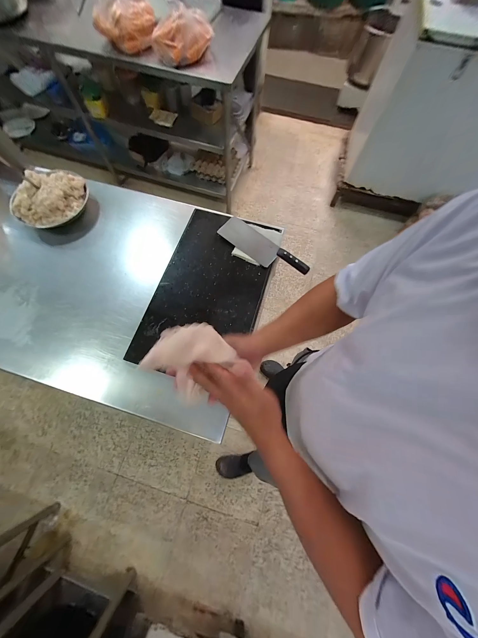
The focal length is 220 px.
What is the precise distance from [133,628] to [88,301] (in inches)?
53.74

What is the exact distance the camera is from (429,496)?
0.17 metres

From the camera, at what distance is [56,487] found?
4.086ft

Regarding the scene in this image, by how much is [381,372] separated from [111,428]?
5.140 feet

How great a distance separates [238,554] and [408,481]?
1.45 m

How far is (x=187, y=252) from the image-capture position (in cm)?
72.2

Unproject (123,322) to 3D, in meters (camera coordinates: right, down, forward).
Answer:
(-0.340, 0.009, 0.660)

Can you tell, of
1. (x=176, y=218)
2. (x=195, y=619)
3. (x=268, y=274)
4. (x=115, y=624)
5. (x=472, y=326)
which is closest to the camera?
(x=472, y=326)

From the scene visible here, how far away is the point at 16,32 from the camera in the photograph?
1.21 meters

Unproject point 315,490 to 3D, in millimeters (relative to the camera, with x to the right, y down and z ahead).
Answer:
(110, 245, 321)

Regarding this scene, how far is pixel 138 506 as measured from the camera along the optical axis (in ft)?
3.97

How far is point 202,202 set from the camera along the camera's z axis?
6.670ft

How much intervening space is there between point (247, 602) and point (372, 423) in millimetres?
1521

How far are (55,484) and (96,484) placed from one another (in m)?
0.22

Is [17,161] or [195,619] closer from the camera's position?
[17,161]

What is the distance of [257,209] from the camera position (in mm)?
1942

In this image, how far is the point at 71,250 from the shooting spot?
0.76 metres

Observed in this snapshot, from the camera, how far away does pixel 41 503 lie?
1216mm

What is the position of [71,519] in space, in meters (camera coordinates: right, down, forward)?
(-0.892, 1.064, 1.188)

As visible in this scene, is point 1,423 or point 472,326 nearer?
point 472,326

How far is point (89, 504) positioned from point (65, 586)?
1.024ft

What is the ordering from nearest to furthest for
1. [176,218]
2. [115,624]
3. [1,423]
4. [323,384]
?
[323,384] → [176,218] → [115,624] → [1,423]

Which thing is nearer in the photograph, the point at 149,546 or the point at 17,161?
the point at 17,161
